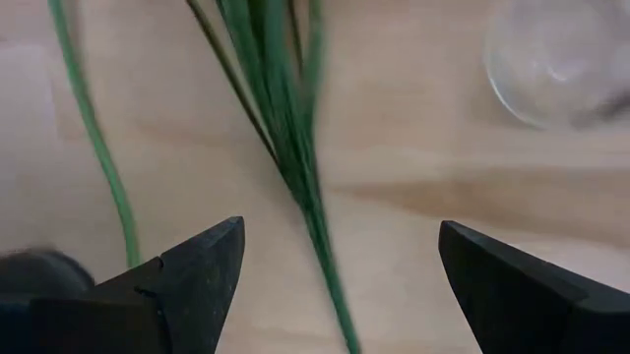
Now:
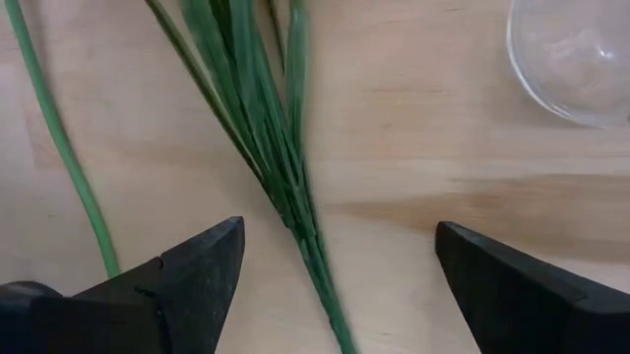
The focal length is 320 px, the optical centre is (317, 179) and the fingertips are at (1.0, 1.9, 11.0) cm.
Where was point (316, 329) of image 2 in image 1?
[316, 298]
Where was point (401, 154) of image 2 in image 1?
[396, 146]
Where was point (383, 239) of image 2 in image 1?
[379, 217]
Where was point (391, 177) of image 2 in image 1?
[387, 164]
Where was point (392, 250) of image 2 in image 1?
[386, 226]
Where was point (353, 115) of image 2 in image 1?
[358, 110]
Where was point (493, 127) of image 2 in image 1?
[470, 125]
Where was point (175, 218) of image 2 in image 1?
[192, 191]
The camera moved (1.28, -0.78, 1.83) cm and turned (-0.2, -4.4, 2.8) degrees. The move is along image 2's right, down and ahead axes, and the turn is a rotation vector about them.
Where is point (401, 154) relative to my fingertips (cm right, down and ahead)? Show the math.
Same point in image 1: (396, 146)
Lens distortion: small
With the camera's turn undone = (396, 146) rotated by (0.2, 4.4, -2.8) degrees = (421, 140)
Disparity in x = 421 - 401 = 20 px
Pixels from centre = 421 - 317 = 104 px
Depth = (focal length * move right - pixels from centre * move ahead) / disparity = (320 * 1.28 - 104 * 1.83) / 20 = (409.6 - 190.32) / 20 = 219.28 / 20 = 11.0 cm
Right of the camera = (x - centre x) * depth / focal length = (401 - 317) * 11.0 / 320 = 2.9 cm
Down from the camera = (y - centre y) * depth / focal length = (154 - 179) * 11.0 / 320 = -0.9 cm
From the fingertips = (right, down, depth) - fingertips = (2.9, -0.9, 11.0) - (1.0, 1.9, 11.0) = (1.9, -2.8, 0.0) cm
Between the fingers? no
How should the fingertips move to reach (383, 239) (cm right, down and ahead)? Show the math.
Same point in image 1: (379, 217)
Lens distortion: small
With the camera's turn undone = (379, 217) rotated by (0.2, 4.4, -2.8) degrees = (407, 213)
Disparity in y = 213 - 239 = -26 px
Pixels from centre = 213 - 179 = 34 px
Depth = (focal length * move down - pixels from centre * move ahead) / disparity = (320 * (-0.78) - 34 * 1.83) / (-26) = (-249.6 - 62.22) / (-26) = -311.82 / (-26) = 12.0 cm
Right of the camera = (x - centre x) * depth / focal length = (383 - 317) * 12.0 / 320 = 2.5 cm
Down from the camera = (y - centre y) * depth / focal length = (239 - 179) * 12.0 / 320 = 2.2 cm
From the fingertips = (right, down, depth) - fingertips = (2.5, 2.2, 12.0) - (1.0, 1.9, 11.0) = (1.5, 0.3, 1.0) cm
Between the fingers? maybe
